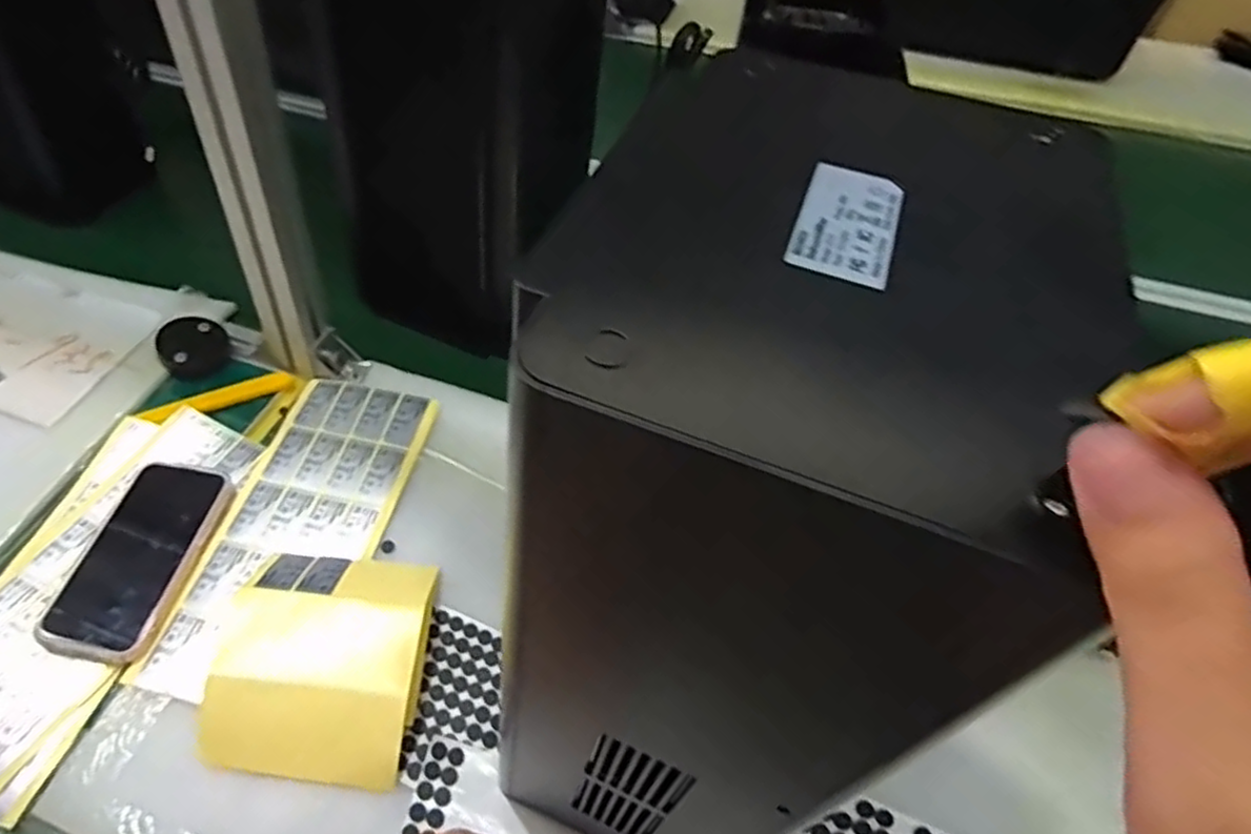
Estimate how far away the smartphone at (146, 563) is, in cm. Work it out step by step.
Edges: (201, 470), (77, 658)
Actual size across the view ≈ 16.1 cm
Size in the image = √((201 - 77)² + (658 - 470)²) = 225 px
Focal length ≈ 720 px
Distance = focal length × actual size / size in the image = 720 × 16.1 / 225 = 51.5 cm
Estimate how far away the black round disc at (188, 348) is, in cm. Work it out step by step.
Edges: (154, 347), (232, 347)
Actual size across the view ≈ 6.9 cm
Size in the image = 232 - 154 = 78 px
Distance = focal length × actual size / size in the image = 720 × 6.9 / 78 = 63.7 cm
